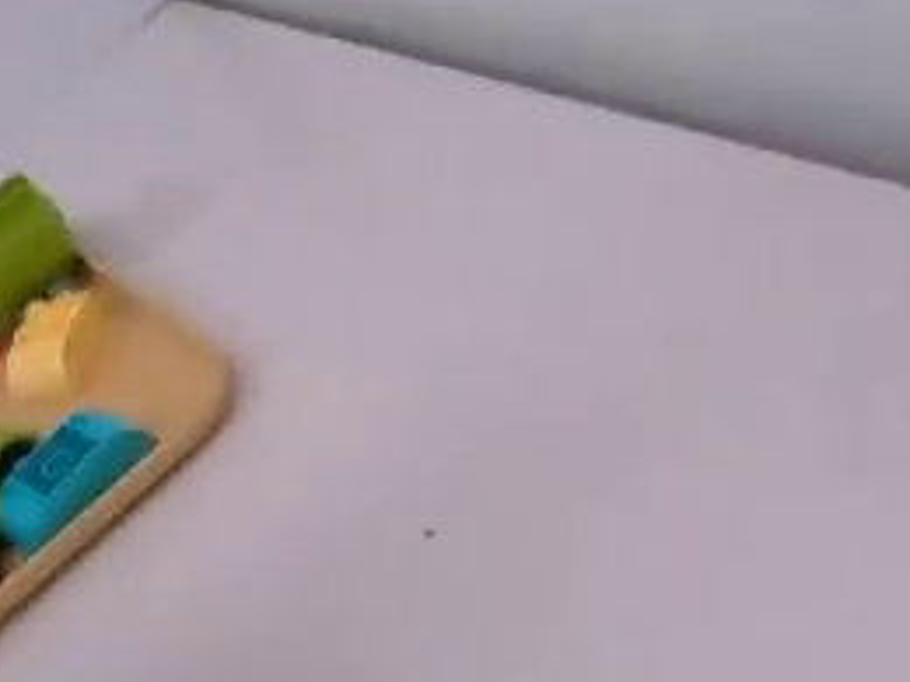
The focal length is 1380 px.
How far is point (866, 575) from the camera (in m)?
0.343
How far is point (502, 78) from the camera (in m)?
0.659
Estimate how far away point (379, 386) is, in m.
0.493
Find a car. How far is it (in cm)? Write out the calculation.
Position in the image: (78, 463)
Edges: (1, 532), (125, 419)
Size in the image = √((125 - 1)² + (532 - 419)²) = 168 px
True size ≈ 6.2 cm
Distance from the camera = focal length × true size / size in the image = 1380 × 6.2 / 168 = 50.9 cm
